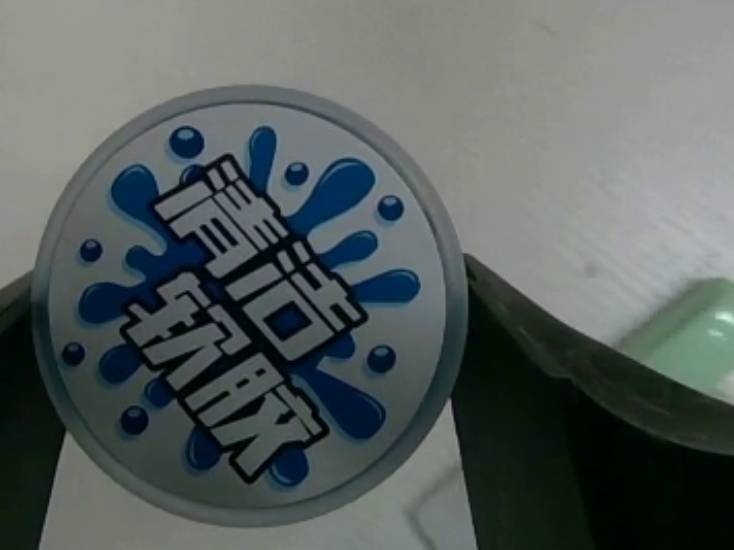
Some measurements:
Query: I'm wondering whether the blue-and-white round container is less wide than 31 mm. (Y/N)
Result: N
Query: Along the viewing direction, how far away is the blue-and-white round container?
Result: 113 mm
